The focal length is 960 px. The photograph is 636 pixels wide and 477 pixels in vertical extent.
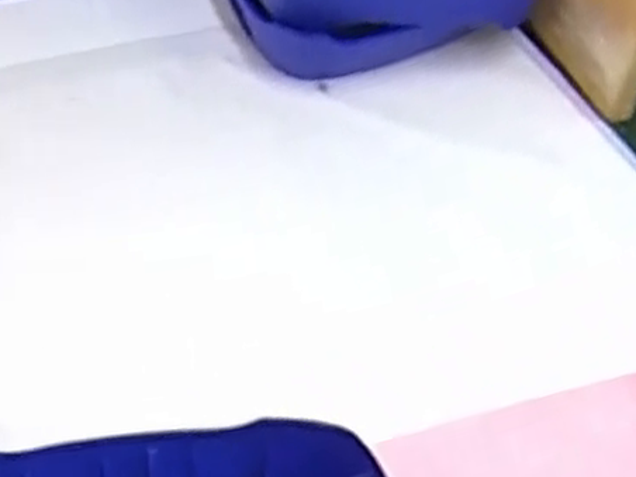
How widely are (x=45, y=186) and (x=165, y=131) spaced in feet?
0.252

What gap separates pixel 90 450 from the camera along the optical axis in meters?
0.376

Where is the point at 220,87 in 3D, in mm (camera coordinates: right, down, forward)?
(-57, -87, 551)

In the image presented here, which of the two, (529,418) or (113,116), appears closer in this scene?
(529,418)

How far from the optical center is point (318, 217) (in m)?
0.600

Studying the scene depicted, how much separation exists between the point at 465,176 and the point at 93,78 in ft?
0.762

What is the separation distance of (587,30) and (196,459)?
36.3 cm

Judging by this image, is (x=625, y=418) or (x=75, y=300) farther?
(x=75, y=300)

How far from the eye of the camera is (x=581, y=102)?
0.596 meters

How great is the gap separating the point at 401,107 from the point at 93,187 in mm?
194

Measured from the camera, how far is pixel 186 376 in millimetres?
631

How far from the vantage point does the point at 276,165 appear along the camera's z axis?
0.580 metres

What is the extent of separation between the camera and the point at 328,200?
0.597 m

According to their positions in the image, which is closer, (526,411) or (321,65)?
(526,411)

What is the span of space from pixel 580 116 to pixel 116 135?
0.276 meters

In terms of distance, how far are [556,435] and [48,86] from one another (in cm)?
34.1

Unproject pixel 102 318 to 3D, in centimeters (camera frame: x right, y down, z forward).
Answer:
(-13.5, 5.0, 59.5)

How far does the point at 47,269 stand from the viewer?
572 mm

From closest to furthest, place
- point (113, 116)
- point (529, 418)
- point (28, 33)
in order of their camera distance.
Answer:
point (529, 418)
point (113, 116)
point (28, 33)

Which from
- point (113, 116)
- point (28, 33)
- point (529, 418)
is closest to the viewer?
point (529, 418)

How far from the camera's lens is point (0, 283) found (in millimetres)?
569

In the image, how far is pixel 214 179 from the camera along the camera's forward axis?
1.884 feet

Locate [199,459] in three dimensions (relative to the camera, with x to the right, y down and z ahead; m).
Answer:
(-0.048, 0.088, 0.385)
